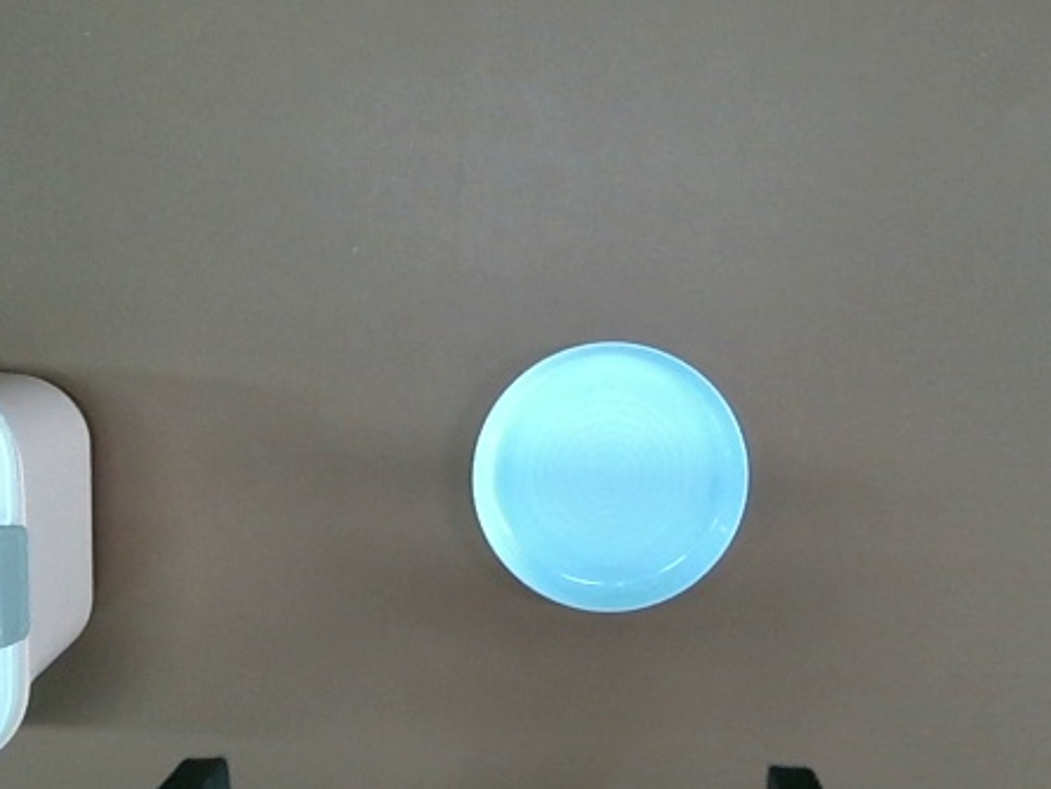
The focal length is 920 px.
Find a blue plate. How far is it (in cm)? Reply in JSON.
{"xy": [611, 465], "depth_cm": 61.9}
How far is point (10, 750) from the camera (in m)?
0.660
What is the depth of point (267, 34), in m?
0.573
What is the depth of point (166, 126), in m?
0.582
